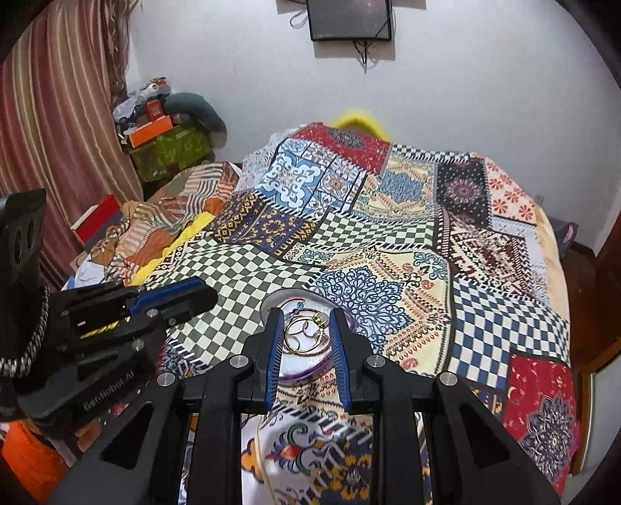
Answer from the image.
The distance from the surface at [361, 175] to the surface at [432, 147] is 880mm.
The distance from the surface at [107, 340] to the surface at [387, 138] is 1376mm.
The distance from the surface at [497, 217] to the surface at [327, 248] is 396mm.
Of the surface at [107, 340] and the surface at [361, 175], the camera is farther from the surface at [361, 175].
From the camera's viewpoint, the farther of the surface at [432, 147] and the surface at [497, 217] is the surface at [432, 147].
